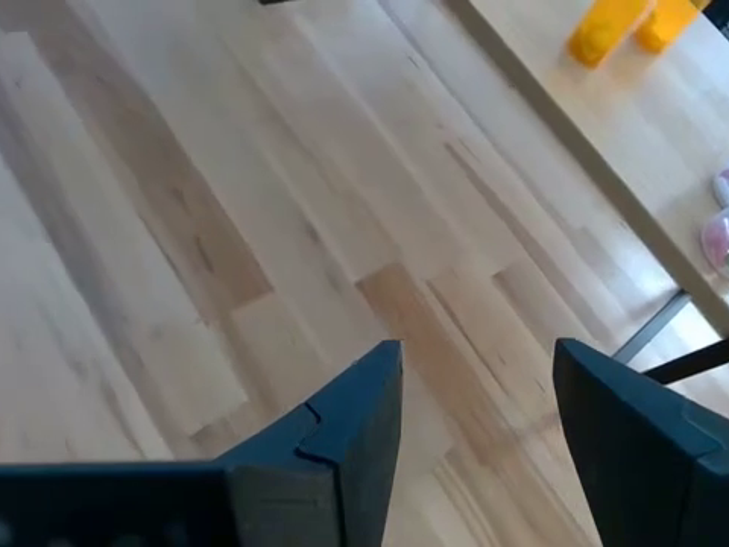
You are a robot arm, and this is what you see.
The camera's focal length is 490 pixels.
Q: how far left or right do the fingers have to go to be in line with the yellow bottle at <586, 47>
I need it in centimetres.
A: 6.5 right
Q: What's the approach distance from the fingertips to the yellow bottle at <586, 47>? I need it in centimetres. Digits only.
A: 18.3
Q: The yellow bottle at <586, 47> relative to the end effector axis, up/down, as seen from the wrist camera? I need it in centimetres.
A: 7.6 up
